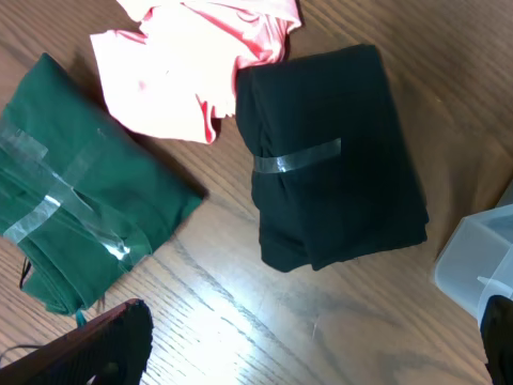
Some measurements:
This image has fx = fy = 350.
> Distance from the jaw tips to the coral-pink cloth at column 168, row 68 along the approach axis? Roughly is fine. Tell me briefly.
The coral-pink cloth at column 168, row 68 is 24 cm ahead.
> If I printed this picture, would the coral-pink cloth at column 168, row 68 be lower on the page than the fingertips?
No.
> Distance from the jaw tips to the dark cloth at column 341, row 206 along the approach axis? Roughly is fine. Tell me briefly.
The dark cloth at column 341, row 206 is 17 cm ahead.
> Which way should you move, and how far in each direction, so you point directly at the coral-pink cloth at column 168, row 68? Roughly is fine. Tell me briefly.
12 cm left and 4 cm up should do it.
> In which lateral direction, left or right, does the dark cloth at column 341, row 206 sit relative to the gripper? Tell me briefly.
Looks like right.
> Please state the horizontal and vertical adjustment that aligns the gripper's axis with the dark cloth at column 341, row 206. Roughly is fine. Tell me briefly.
Move the gripper 3 cm right and 6 cm down.
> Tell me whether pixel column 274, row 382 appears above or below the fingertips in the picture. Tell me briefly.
In the picture, pixel column 274, row 382 is below the fingertips.
